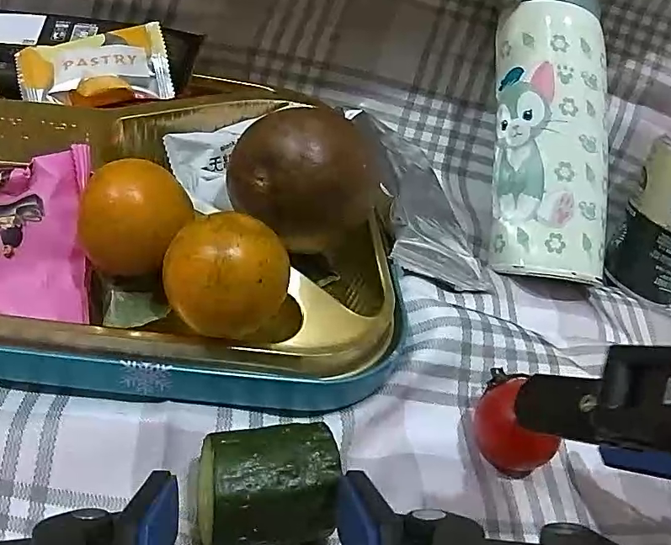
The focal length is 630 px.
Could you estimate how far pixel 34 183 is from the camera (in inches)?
7.96

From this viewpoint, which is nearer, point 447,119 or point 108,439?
point 108,439

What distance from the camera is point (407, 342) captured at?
0.796ft

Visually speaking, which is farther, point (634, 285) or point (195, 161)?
point (634, 285)

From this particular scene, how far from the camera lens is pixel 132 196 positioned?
0.597 feet

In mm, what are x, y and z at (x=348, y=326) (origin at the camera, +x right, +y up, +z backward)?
(5, -18, -209)

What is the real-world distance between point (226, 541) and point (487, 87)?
0.308 meters

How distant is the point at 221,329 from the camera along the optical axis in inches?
7.19

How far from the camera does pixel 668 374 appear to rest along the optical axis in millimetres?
118

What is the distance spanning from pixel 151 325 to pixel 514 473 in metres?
0.142

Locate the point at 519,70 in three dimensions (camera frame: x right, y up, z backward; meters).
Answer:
(0.097, 0.107, -0.309)

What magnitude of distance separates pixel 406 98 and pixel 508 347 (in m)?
0.180

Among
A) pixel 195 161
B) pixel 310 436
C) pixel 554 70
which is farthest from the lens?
pixel 554 70

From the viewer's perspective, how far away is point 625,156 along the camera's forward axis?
14.68 inches

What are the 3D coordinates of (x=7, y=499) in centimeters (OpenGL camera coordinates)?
(-9.6, -6.6, -15.8)

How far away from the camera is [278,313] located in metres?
0.201

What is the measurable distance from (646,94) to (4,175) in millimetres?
357

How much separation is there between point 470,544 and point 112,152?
0.698 feet

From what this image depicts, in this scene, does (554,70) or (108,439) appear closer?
(108,439)

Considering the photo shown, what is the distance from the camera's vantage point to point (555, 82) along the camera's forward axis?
0.298m

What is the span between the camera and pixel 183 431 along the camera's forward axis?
0.191 meters

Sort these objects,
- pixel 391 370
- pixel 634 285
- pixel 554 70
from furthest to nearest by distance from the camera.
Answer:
pixel 634 285
pixel 554 70
pixel 391 370

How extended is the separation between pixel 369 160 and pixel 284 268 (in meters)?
0.076
